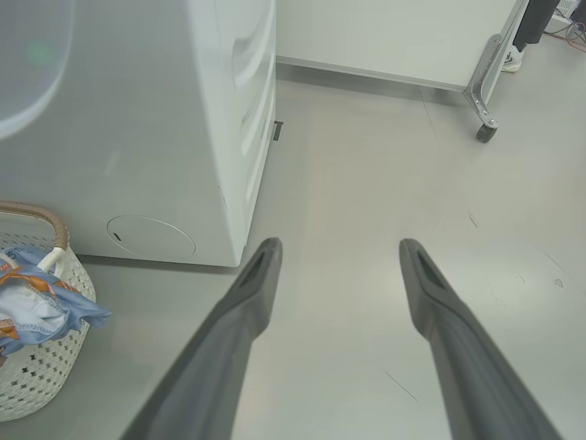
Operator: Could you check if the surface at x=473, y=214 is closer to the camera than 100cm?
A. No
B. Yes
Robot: B.
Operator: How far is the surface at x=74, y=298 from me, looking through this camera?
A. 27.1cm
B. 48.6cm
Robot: A.
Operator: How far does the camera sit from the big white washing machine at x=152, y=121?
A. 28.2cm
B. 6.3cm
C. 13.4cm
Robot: A.
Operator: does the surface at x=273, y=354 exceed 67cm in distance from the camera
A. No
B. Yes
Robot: A.
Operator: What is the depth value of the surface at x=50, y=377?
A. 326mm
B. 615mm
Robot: A.
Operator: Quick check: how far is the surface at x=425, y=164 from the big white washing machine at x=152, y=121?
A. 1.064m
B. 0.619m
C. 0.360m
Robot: B.
